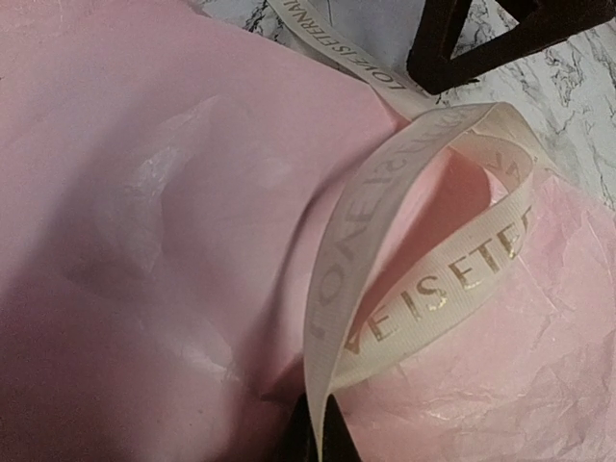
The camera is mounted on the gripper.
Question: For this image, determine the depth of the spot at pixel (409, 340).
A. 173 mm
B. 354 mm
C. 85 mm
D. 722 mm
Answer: C

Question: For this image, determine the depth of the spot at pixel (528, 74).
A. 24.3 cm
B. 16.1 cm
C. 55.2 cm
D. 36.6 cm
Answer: B

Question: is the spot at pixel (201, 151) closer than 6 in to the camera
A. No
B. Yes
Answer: B

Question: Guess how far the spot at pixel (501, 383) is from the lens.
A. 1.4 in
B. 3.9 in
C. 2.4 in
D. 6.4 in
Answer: B

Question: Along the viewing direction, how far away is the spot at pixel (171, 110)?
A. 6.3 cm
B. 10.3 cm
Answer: B

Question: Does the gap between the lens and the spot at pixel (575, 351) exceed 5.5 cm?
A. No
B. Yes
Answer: B

